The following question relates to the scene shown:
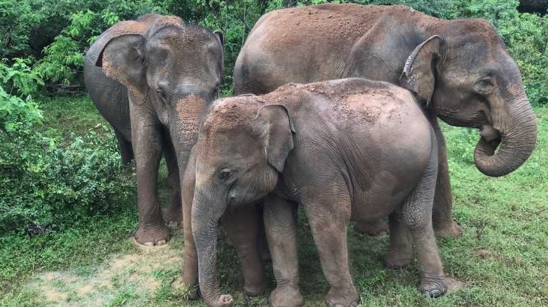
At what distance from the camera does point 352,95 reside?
3.78 meters

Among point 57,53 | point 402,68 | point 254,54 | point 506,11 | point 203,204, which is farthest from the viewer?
point 506,11

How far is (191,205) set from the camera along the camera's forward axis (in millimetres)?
3754

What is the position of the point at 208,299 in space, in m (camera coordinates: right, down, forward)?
(-0.43, 0.96, 3.51)

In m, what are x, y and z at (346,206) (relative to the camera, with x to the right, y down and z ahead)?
(0.51, 0.37, 3.70)

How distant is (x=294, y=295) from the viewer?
3885mm

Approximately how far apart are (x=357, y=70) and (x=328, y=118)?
1.06m

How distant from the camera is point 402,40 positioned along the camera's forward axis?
443 cm

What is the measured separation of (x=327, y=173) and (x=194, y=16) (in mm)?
6936

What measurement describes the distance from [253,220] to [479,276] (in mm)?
1881

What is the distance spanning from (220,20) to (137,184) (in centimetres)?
494

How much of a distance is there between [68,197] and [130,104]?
1055mm

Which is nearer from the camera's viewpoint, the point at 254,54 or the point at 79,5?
the point at 254,54

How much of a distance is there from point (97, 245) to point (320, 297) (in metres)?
2.14

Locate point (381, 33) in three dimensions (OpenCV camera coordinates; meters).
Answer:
(0.92, -1.02, 4.48)

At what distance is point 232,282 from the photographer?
13.8 ft

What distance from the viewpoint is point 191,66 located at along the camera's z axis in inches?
166

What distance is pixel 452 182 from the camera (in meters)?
6.23

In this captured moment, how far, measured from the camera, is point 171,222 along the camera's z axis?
5.38m

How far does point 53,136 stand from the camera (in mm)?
6793

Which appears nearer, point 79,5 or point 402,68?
point 402,68

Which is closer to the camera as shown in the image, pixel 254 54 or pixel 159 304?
pixel 159 304

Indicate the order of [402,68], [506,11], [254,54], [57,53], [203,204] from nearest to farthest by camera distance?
1. [203,204]
2. [402,68]
3. [254,54]
4. [57,53]
5. [506,11]
